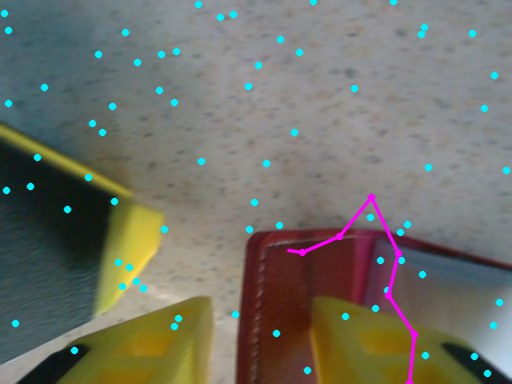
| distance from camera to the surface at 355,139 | 5.3 in |
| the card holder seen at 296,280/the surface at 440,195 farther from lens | the surface at 440,195 |
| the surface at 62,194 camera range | 2.9 in |
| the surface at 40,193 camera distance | 2.8 in |
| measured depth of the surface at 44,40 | 5.8 in |
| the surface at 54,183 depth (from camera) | 2.8 in |
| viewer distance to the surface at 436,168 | 5.2 in |
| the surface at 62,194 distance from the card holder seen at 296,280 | 2.8 in |
